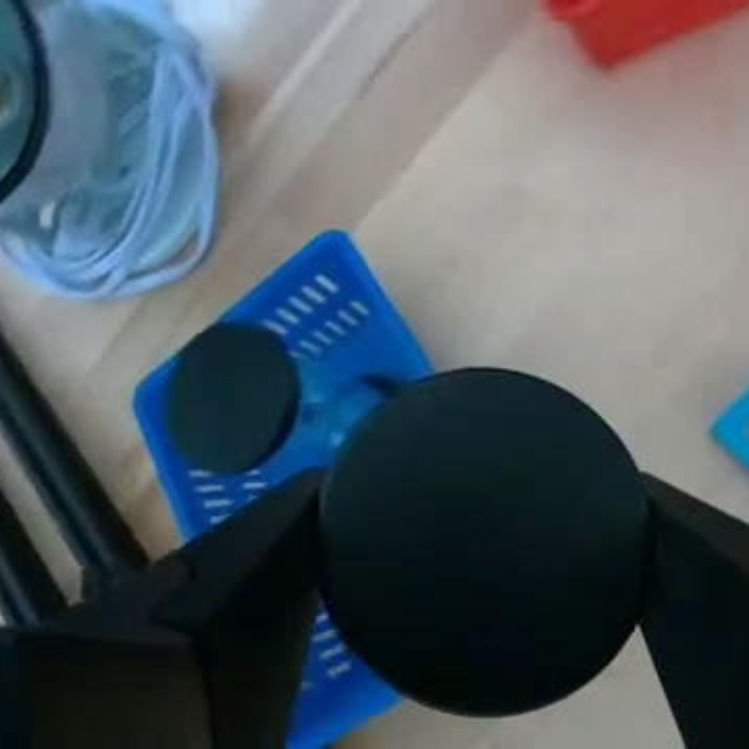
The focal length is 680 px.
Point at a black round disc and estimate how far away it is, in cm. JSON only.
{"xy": [481, 521], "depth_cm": 8.7}
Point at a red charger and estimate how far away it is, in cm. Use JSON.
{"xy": [606, 32], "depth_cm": 24.8}
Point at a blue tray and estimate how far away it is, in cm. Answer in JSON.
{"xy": [321, 302], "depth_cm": 27.3}
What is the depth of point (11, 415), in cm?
36.4
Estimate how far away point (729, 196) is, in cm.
25.0
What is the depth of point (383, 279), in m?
0.30
